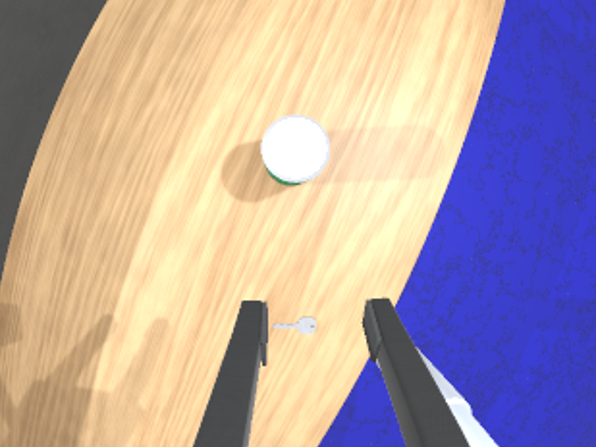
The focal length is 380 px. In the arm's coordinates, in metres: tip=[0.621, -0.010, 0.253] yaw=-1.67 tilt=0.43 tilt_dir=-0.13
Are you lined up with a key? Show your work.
Key: pixel (303, 324)
Going straight down, the gripper lands at: (287, 231)
Offset right in the picture ~ 0.021 m
Offset up in the picture ~ -0.122 m
Picture right, in the arm's axes = (cos(yaw), sin(yaw)) = (cos(-1.67), sin(-1.67)) = (-0.099, -0.995)
Picture up, in the arm's axes = (-sin(yaw), cos(yaw)) = (0.995, -0.099)
Move = offset right * picture right + offset up * picture up = 0.021 * (-0.099, -0.995) + (-0.122) * (0.995, -0.099) = (-0.123, -0.009) m
Goal = tip + move = (0.621, -0.010) + (-0.123, -0.009) = (0.498, -0.019) m
Length of the move = sqrt((-0.123)**2 + (-0.009)**2) = 0.123 m
Lined up (within 0.02 m)? 0.123 >= 0.02, so no
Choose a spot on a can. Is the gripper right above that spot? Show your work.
Can: pixel (296, 149)
Going straight down, the gripper lands at: (287, 231)
Offset right in the picture ~ 0.004 m
Offset up in the picture ~ 0.090 m
Picture right, in the arm's axes = (cos(yaw), sin(yaw)) = (cos(-1.67), sin(-1.67)) = (-0.099, -0.995)
Picture up, in the arm's axes = (-sin(yaw), cos(yaw)) = (0.995, -0.099)
Move = offset right * picture right + offset up * picture up = 0.004 * (-0.099, -0.995) + 0.090 * (0.995, -0.099) = (0.089, -0.013) m
Goal = tip + move = (0.621, -0.010) + (0.089, -0.013) = (0.710, -0.023) m
Length of the move = sqrt(0.089**2 + (-0.013)**2) = 0.090 m
Lined up (within 0.02 m)? 0.090 >= 0.02, so no
